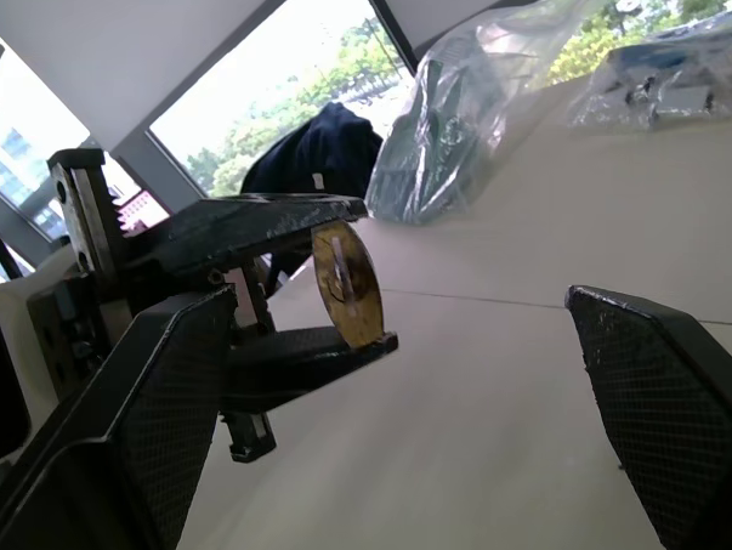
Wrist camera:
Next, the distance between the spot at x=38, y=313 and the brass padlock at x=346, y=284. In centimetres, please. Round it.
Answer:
8 cm
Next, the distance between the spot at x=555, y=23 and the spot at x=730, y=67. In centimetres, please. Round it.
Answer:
18 cm
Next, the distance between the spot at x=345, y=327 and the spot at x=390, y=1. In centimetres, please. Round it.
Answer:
89 cm
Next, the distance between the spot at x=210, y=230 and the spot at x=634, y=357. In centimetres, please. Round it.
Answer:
9 cm
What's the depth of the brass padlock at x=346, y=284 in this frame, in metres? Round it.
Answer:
0.11 m
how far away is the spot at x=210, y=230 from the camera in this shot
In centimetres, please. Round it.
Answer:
12 cm
